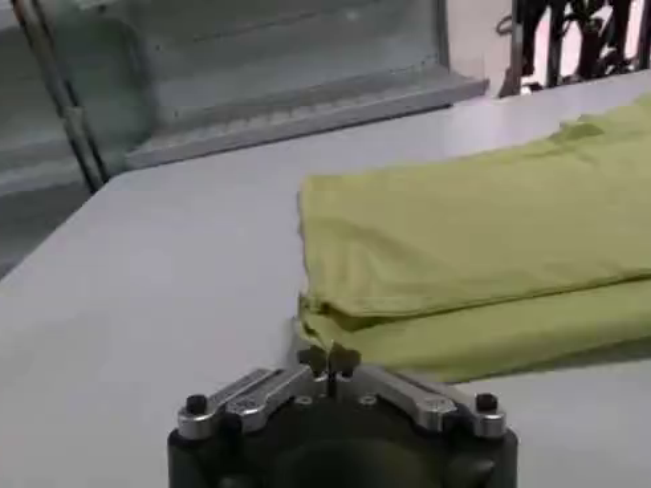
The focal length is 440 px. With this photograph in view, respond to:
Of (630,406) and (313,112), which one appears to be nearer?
(630,406)

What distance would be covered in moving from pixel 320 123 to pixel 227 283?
83.5cm

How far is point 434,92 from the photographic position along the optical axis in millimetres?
1081

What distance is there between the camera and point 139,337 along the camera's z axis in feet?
0.909

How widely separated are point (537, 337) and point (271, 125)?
964 millimetres

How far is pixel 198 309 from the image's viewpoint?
295 mm

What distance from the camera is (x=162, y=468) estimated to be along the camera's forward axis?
18.8cm

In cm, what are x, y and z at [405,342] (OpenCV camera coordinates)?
(4.1, 5.2, 23.1)

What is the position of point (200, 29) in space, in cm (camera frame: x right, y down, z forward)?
(-37.1, -63.5, 128.0)

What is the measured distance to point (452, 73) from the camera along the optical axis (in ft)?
3.936

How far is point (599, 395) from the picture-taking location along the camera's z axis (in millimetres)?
191

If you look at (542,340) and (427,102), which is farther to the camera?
(427,102)

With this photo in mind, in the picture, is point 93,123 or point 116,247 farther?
point 93,123

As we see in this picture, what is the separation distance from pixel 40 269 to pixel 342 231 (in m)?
0.287

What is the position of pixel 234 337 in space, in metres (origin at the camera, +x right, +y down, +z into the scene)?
(-0.056, 0.057, 0.262)

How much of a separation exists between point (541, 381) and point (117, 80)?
1.238 metres

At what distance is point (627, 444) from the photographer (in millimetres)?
169

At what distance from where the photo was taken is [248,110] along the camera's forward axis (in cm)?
126.6

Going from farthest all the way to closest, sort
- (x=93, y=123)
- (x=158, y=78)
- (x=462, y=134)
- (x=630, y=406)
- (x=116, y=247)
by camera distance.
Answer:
(x=158, y=78)
(x=93, y=123)
(x=462, y=134)
(x=116, y=247)
(x=630, y=406)

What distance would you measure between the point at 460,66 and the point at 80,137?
1.110 metres

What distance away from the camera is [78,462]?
19.7 cm

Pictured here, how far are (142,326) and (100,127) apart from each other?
34.10 inches

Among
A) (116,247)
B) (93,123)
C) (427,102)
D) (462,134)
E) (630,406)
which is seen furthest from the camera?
(427,102)
